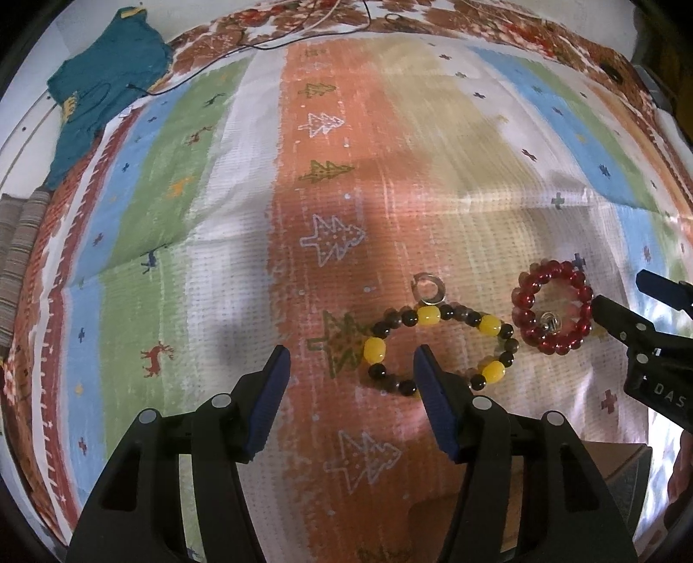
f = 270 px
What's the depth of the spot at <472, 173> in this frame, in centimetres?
18.3 centimetres
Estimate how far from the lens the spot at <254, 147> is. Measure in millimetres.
210 millimetres
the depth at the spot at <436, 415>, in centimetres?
8.2 centimetres
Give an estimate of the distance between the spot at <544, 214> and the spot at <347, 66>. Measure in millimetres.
290 millimetres
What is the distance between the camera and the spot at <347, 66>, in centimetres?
25.6 centimetres
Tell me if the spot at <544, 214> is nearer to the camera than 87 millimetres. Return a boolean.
false
